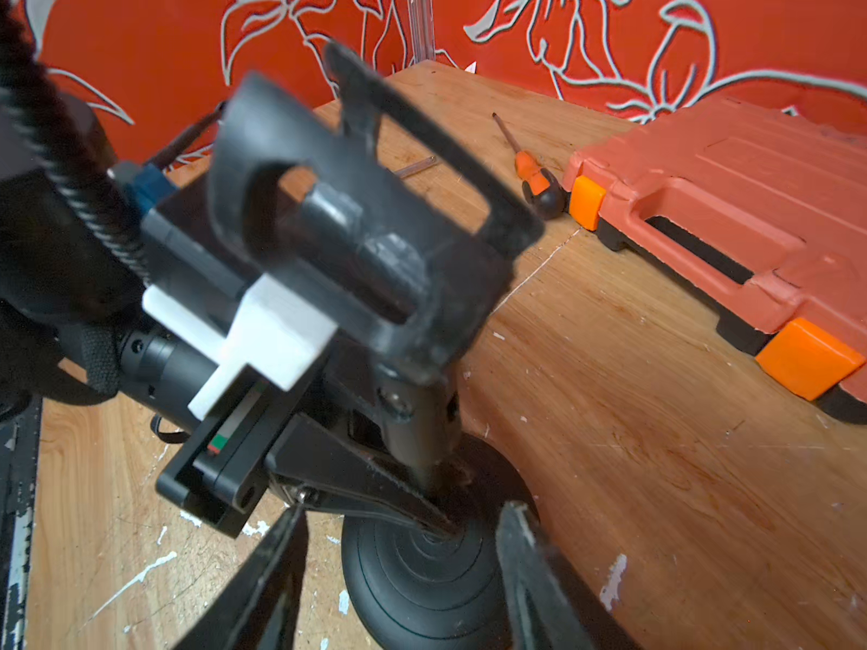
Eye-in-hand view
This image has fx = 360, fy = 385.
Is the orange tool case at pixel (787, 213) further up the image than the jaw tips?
Yes
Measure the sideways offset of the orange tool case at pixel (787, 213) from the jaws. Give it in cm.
Right: 26.3 cm
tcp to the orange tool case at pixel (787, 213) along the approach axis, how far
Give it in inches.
7.7 in
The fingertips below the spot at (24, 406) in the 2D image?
Yes
